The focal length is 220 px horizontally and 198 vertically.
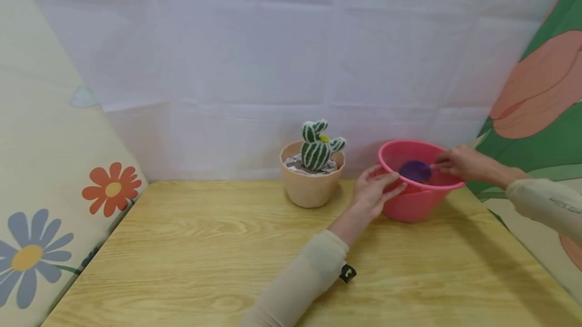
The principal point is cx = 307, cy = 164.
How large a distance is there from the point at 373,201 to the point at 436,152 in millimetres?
284

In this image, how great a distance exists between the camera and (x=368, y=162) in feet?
2.261

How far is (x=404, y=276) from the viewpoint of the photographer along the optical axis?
0.485m

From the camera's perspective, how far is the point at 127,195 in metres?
0.598

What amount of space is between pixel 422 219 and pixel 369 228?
15.8 centimetres

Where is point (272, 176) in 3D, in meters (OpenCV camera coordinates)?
(-0.115, 0.045, 0.721)

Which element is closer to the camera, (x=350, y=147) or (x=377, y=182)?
(x=377, y=182)

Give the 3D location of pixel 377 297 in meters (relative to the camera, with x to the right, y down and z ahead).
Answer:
(0.141, 0.297, 0.447)

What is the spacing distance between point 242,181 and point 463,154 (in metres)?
0.595

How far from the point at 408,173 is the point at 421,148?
110mm

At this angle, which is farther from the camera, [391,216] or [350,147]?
[350,147]

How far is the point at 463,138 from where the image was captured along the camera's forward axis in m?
0.678

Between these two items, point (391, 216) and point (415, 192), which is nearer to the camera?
point (415, 192)

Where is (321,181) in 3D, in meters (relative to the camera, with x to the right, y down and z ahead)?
(0.032, 0.045, 0.531)

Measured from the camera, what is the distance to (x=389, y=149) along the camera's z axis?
0.630 m

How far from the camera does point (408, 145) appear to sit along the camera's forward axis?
0.608m

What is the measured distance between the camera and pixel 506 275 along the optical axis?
1.635 feet

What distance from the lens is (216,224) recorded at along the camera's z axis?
0.559 m

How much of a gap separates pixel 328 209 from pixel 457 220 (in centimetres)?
35.8

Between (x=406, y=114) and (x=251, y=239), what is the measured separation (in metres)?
0.541

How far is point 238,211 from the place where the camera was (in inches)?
23.52
